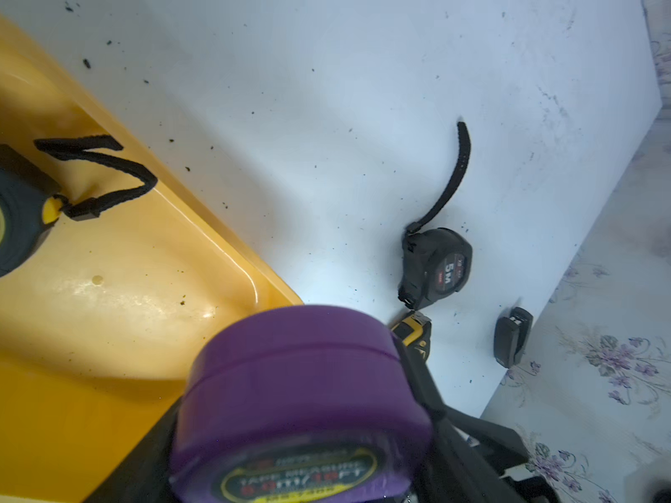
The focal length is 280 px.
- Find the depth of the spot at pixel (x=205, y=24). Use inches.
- That's 6.0 inches.
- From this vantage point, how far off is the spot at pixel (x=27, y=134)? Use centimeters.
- Its depth is about 12.6 centimeters.
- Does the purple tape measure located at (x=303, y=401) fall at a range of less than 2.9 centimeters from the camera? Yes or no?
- No.
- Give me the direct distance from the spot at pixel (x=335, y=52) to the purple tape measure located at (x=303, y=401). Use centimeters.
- Just about 21.2 centimeters.
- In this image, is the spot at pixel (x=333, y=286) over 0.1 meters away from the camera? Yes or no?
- Yes.
